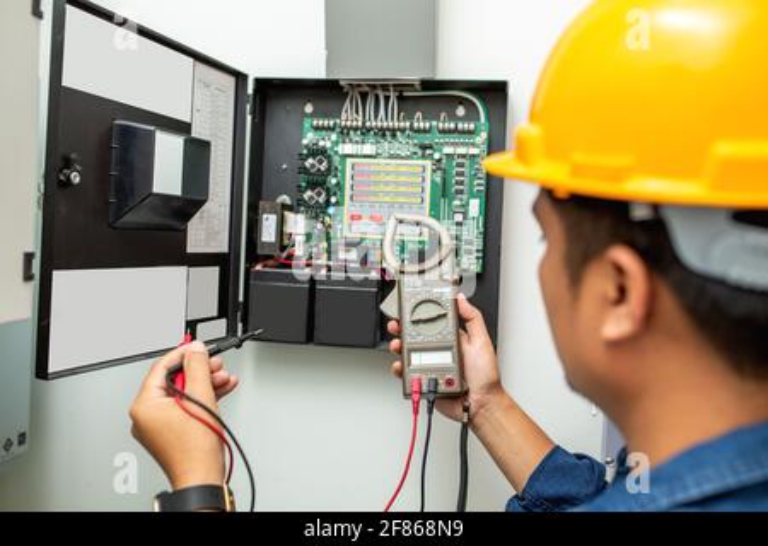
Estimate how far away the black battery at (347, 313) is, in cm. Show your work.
Opposite edges: (348, 277), (348, 347)
Real span ≈ 14.2 cm
Span in the image = 347 − 277 = 70 px
Focal length ≈ 640 px
Depth = focal length × real span ÷ span in the image = 640 × 14.2 ÷ 70 = 129.8 cm
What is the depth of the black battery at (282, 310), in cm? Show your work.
Opposite edges: (277, 268), (277, 342)
Real span ≈ 15.2 cm
Span in the image = 342 − 268 = 74 px
Depth = focal length × real span ÷ span in the image = 640 × 15.2 ÷ 74 = 131.5 cm
